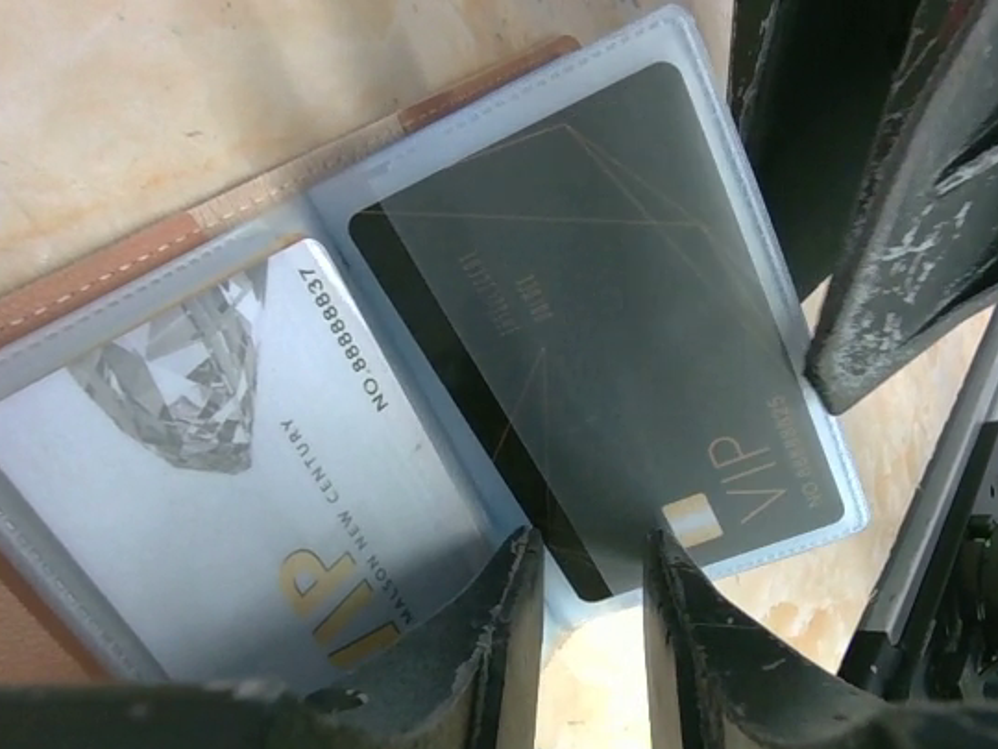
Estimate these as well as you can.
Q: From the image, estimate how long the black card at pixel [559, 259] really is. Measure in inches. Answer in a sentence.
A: At full length, the black card at pixel [559, 259] measures close to 3.2 inches.
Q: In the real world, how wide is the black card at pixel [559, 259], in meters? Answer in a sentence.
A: Side to side, the width of the black card at pixel [559, 259] is about 0.054 meters.
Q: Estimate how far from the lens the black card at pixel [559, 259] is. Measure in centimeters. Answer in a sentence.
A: The black card at pixel [559, 259] sits 12.6 centimeters from the camera.
